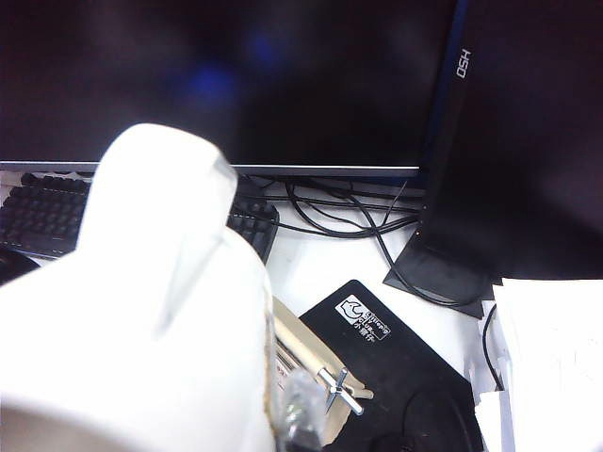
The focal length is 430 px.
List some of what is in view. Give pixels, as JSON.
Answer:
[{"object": "white ceramic cup", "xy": [142, 330]}]

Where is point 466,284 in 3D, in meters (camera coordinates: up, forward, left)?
(-0.084, 0.598, -0.222)

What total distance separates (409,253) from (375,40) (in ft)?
1.048

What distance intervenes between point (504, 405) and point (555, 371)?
5.7cm

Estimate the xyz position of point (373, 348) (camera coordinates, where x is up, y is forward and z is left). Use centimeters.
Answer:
(-15.8, 54.7, -8.5)

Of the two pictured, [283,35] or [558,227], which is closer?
[283,35]

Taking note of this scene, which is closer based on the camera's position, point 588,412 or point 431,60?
point 588,412

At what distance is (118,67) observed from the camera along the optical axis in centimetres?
46.6

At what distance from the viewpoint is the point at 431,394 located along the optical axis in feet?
1.663

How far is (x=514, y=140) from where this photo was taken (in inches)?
17.25

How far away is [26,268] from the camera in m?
0.291

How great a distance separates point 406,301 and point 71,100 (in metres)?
0.490

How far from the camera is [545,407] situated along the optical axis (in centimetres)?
38.2

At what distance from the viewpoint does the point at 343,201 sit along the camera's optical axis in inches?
28.36

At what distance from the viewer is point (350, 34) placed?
1.416 feet

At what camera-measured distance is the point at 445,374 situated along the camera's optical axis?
523 millimetres

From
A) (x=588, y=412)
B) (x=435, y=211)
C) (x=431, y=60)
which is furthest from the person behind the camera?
(x=435, y=211)

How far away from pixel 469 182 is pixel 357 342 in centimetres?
24.2
